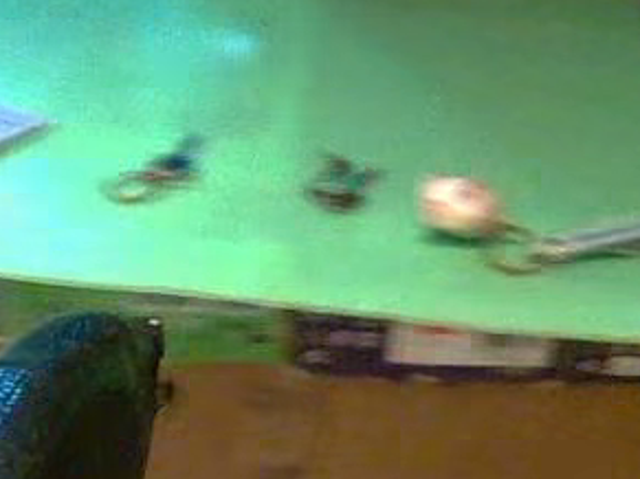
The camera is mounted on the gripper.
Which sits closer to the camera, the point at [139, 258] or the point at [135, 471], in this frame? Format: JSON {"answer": "point at [135, 471]"}
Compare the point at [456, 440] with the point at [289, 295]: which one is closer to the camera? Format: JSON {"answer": "point at [289, 295]"}
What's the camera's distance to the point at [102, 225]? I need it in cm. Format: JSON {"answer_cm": 42.9}
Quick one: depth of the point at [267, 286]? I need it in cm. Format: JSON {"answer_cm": 39.4}
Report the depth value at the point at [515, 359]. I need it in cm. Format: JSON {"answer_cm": 40.0}
